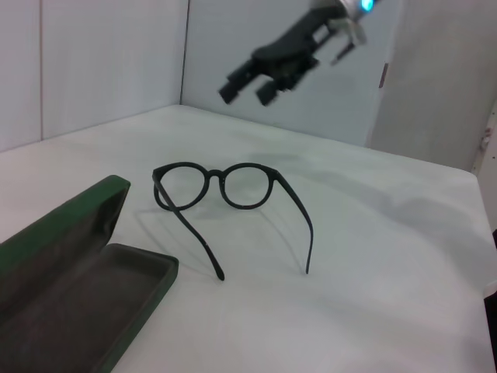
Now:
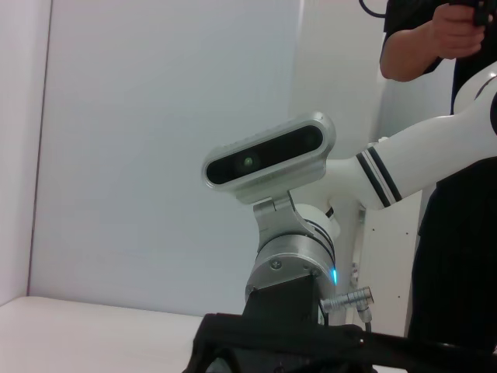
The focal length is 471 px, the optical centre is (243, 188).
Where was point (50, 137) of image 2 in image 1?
out of view
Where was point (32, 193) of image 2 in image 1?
[184, 19]
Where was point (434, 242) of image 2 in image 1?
out of view
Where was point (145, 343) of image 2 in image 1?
[262, 143]
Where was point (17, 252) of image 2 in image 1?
[173, 68]
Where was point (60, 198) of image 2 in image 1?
[206, 25]
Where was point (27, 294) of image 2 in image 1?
[180, 103]
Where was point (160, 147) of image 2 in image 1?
out of view
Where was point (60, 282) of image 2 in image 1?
[203, 96]
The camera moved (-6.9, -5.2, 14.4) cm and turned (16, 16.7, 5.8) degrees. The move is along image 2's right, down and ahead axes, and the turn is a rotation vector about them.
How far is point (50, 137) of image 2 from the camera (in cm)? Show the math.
Same point in image 1: out of view, so can't triangulate
Depth by eye ≈ 77.9 cm
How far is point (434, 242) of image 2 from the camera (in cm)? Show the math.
Same point in image 1: out of view, so can't triangulate
Depth by eye ≈ 97.7 cm
